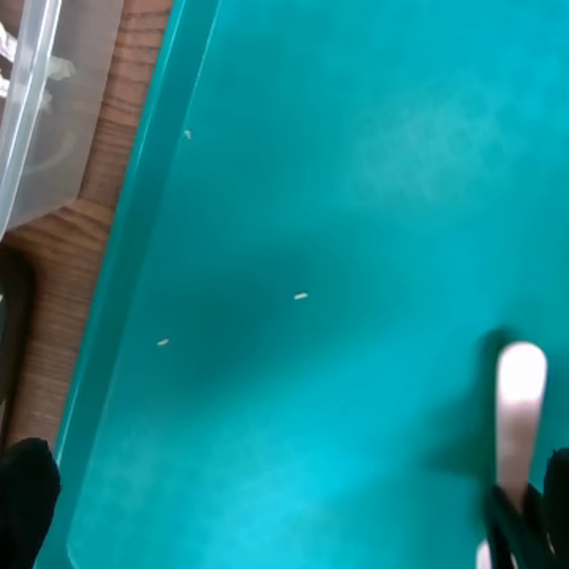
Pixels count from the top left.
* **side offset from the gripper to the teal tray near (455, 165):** Right by 0.076 m.
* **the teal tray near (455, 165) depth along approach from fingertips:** 0.180 m.
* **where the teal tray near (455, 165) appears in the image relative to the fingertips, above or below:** Above.
